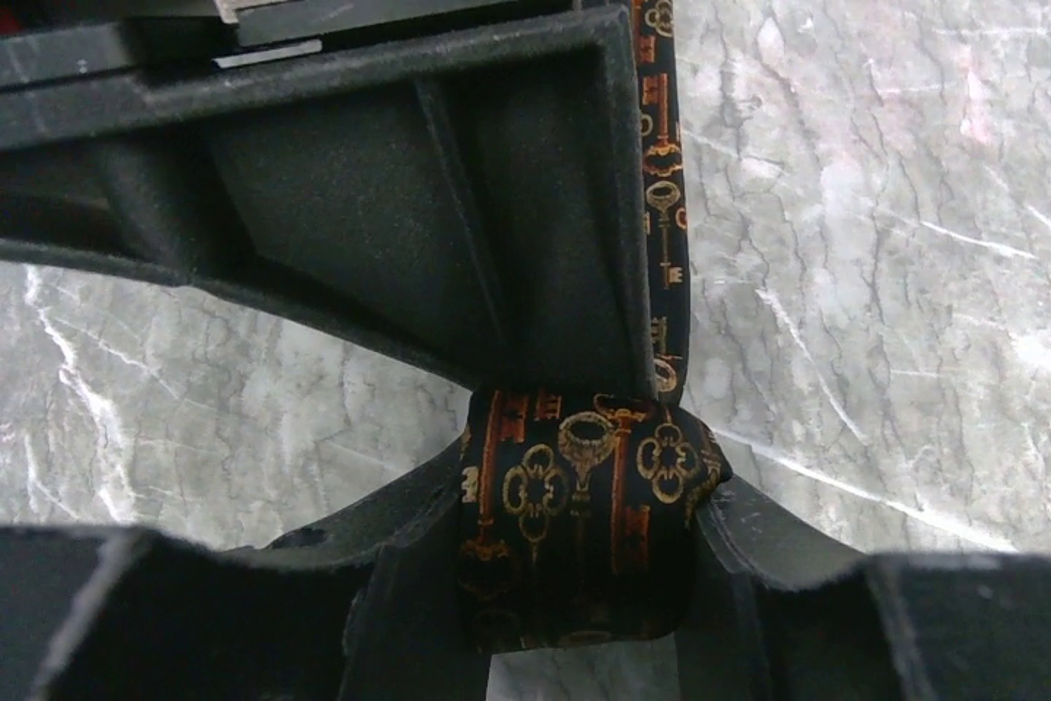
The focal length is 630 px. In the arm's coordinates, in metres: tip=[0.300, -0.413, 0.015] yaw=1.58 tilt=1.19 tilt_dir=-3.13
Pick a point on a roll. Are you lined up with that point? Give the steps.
Roll: pixel (581, 533)
Spot straight below the gripper: (591, 428)
Gap right in the picture ≈ 0.002 m
Gap up in the picture ≈ -0.025 m
Picture right, in the arm's axes = (cos(yaw), sin(yaw)) = (cos(1.58), sin(1.58)) = (-0.009, 1.000)
Picture up, in the arm's axes = (-sin(yaw), cos(yaw)) = (-1.000, -0.009)
Move = gap right × picture right + gap up × picture up = 0.002 × (-0.009, 1.000) + (-0.025) × (-1.000, -0.009) = (0.025, 0.002) m
Target = tip + move = (0.300, -0.413) + (0.025, 0.002) = (0.325, -0.411) m
Distance to move = √(0.025² + 0.002²) = 0.025 m
Lined up (within 0.02 m)? 0.025 ≥ 0.02, so no
